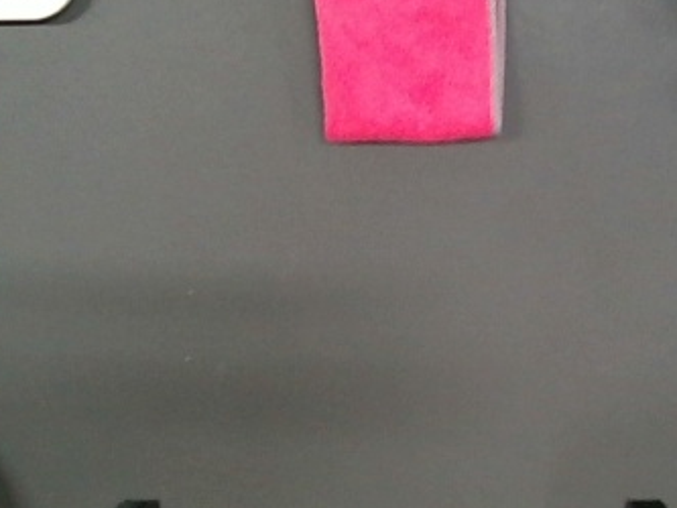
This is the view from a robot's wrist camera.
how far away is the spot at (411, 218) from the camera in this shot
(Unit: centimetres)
55.9
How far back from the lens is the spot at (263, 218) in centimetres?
57.6
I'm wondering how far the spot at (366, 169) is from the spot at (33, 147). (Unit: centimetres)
24.1
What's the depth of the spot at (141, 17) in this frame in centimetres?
55.8
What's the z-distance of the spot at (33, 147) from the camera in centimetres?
59.2
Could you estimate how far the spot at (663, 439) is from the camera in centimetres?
56.4
